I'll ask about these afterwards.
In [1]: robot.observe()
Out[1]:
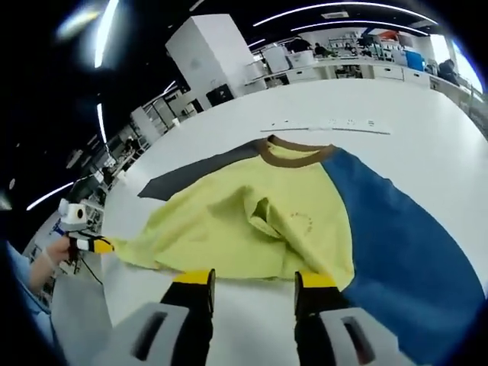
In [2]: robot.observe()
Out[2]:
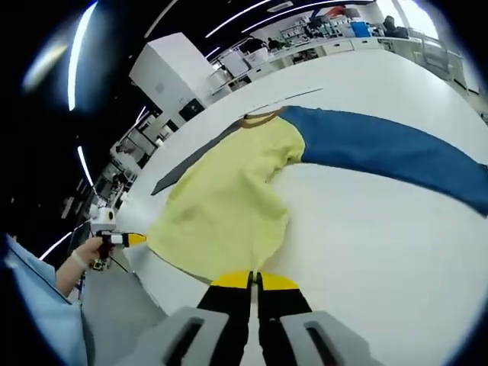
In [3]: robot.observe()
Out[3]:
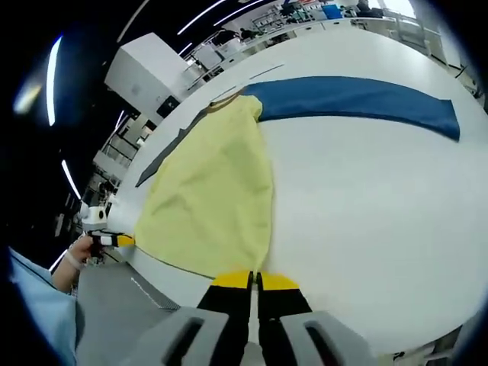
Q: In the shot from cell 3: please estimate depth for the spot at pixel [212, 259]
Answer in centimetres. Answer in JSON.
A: {"answer_cm": 15.5}
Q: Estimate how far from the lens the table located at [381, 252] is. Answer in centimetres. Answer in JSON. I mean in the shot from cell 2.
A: {"answer_cm": 10.0}
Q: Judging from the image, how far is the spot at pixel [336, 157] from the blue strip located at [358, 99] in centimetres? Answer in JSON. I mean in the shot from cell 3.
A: {"answer_cm": 10.4}
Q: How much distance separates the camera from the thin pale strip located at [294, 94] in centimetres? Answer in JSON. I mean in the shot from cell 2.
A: {"answer_cm": 38.5}
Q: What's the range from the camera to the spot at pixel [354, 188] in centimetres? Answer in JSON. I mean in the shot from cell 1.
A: {"answer_cm": 15.7}
